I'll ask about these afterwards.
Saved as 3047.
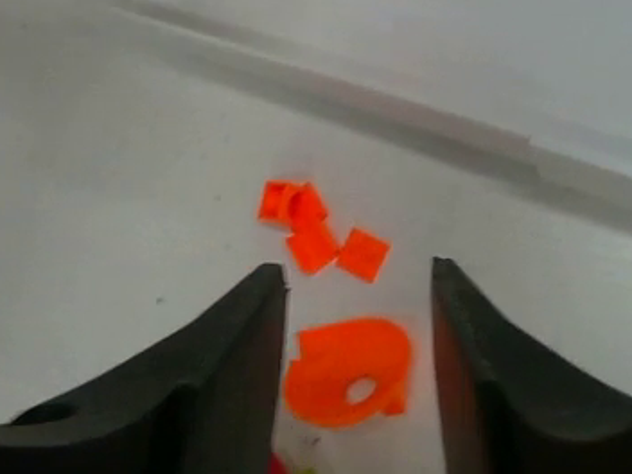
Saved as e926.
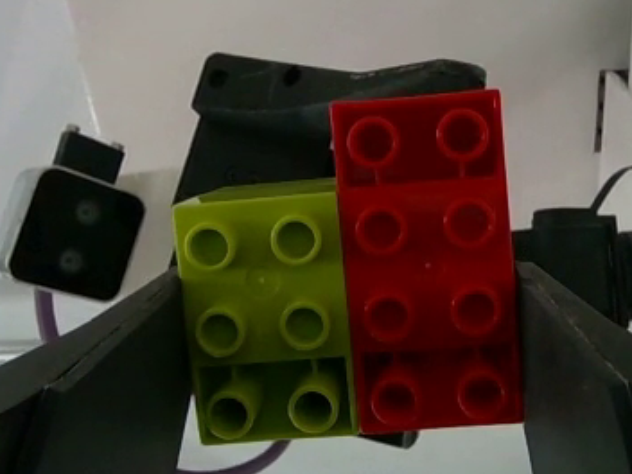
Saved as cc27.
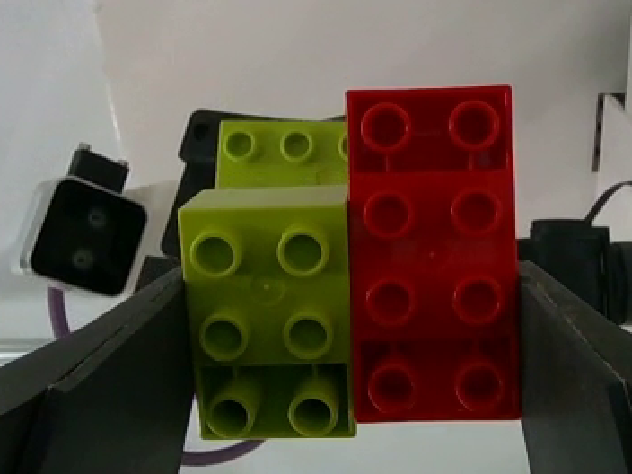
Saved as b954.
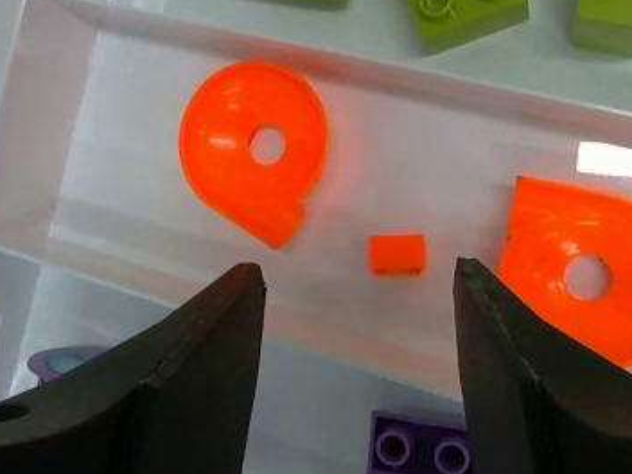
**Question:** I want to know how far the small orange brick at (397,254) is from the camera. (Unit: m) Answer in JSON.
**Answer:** {"value_m": 0.211}

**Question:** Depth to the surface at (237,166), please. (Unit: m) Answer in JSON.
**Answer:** {"value_m": 0.216}

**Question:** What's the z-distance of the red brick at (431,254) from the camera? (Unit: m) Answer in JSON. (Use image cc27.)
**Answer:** {"value_m": 0.130}

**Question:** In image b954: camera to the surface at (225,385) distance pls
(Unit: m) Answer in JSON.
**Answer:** {"value_m": 0.119}

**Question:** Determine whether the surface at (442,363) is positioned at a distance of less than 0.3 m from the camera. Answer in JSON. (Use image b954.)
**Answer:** {"value": true}

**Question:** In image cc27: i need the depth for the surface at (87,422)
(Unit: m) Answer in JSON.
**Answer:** {"value_m": 0.093}

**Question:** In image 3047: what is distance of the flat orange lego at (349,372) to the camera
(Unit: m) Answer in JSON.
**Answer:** {"value_m": 0.258}

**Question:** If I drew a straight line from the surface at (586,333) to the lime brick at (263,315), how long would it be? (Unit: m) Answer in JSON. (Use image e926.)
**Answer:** {"value_m": 0.061}

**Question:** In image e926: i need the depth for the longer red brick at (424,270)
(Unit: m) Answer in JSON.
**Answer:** {"value_m": 0.132}

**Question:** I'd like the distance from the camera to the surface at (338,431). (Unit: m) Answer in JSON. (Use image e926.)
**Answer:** {"value_m": 0.139}

